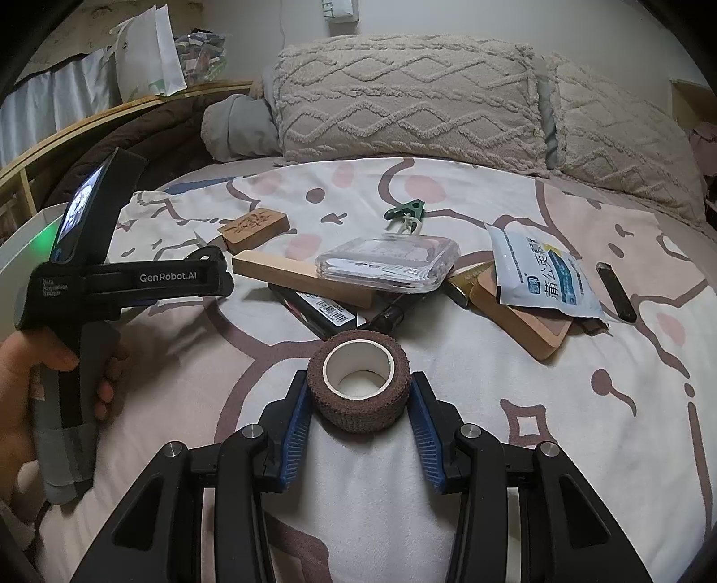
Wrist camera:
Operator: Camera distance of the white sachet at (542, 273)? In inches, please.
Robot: It's about 5.5 in away.
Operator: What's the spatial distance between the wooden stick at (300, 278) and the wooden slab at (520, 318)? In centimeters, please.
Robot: Around 12.7 cm.
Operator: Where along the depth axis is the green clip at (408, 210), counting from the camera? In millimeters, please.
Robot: Roughly 243 mm.
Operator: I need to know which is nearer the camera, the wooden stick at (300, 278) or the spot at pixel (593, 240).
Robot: Looks like the wooden stick at (300, 278).
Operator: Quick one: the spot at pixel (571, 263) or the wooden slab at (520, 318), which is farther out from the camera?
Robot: Probably the spot at pixel (571, 263).
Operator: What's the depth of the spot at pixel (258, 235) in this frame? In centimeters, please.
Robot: Close to 24.4 cm.
